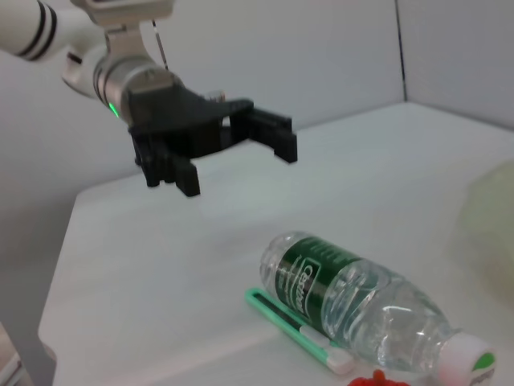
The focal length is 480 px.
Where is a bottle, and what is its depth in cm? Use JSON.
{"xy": [359, 303], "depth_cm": 30.7}
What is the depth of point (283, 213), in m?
0.560
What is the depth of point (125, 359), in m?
0.379
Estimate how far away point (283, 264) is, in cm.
36.4
